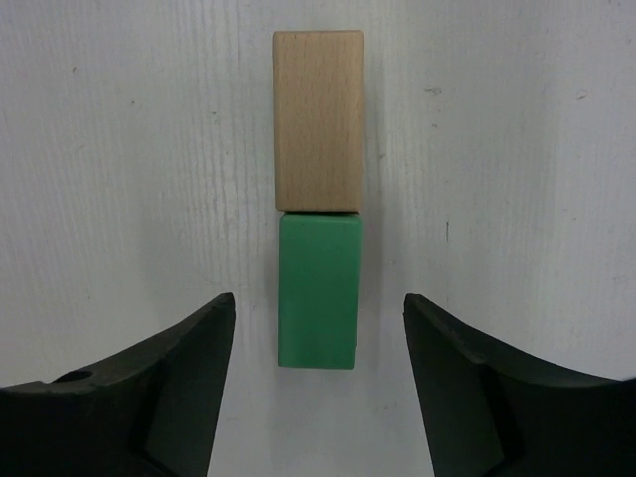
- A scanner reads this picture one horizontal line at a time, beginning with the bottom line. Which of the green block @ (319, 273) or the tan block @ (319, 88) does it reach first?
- the green block
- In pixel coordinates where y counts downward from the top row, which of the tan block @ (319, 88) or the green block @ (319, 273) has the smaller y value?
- the tan block
